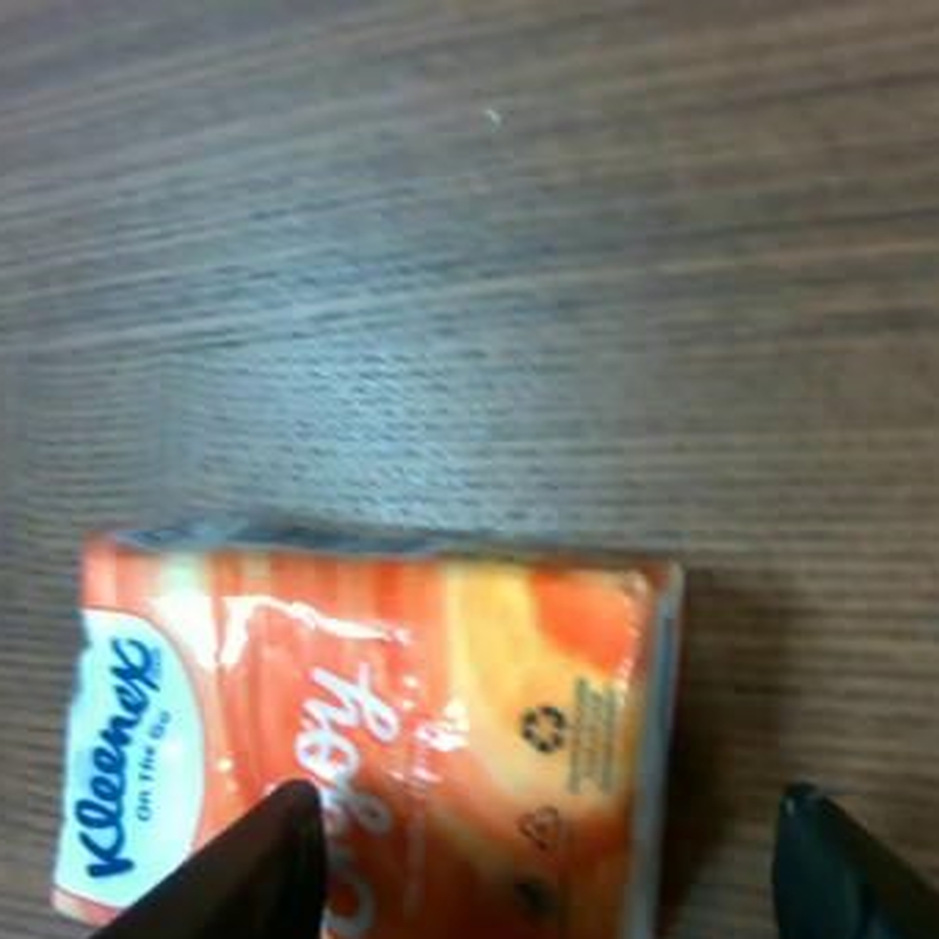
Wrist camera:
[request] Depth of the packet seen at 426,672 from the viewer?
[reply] 3.6 in
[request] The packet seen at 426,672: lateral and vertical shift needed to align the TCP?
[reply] left 0.5 in, then up 0.6 in
